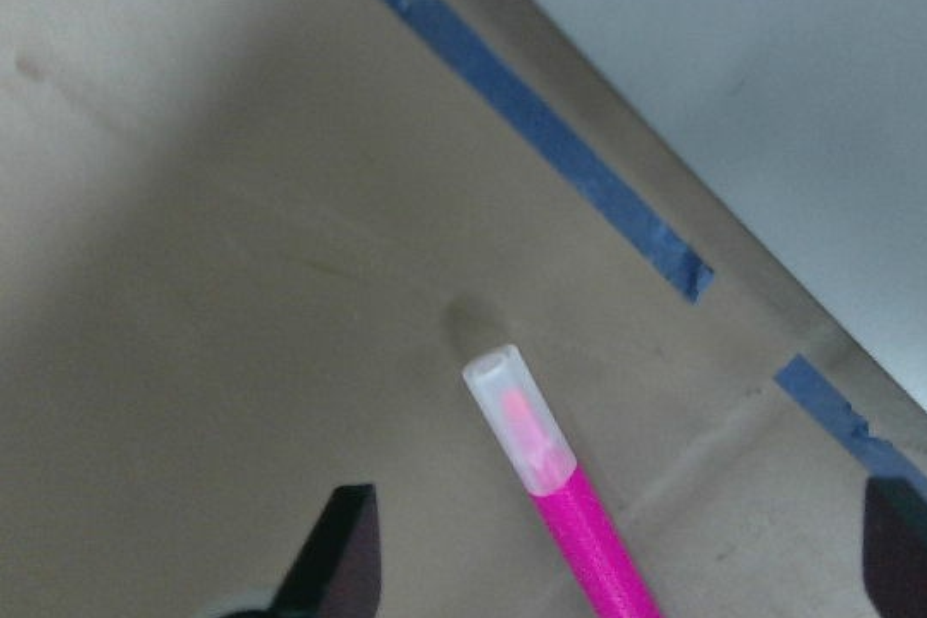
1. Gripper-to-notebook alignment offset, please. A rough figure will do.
6 centimeters right; 9 centimeters up
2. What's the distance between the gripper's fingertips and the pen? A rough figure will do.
5 centimeters
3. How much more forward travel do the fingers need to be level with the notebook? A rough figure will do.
4 centimeters
